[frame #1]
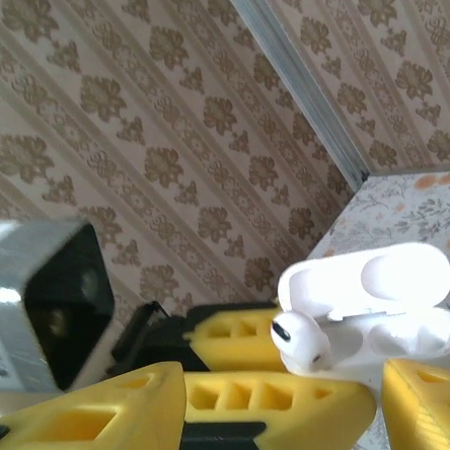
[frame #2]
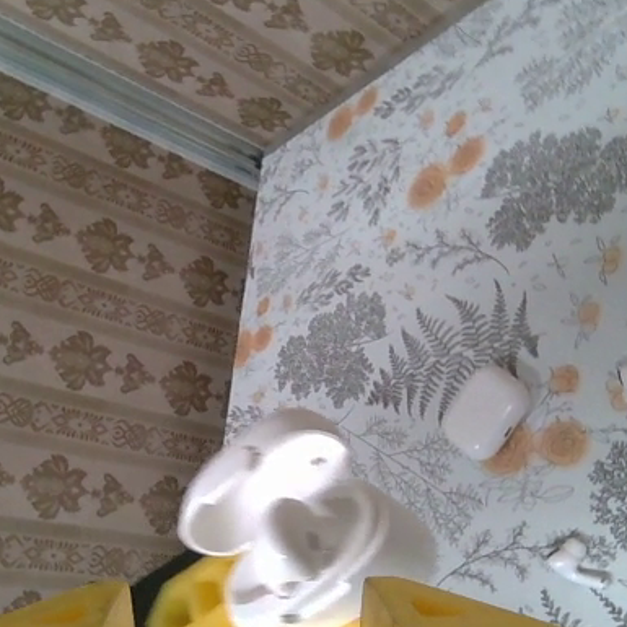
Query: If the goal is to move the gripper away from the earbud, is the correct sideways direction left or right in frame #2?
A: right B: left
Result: B
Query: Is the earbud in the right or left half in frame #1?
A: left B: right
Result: B
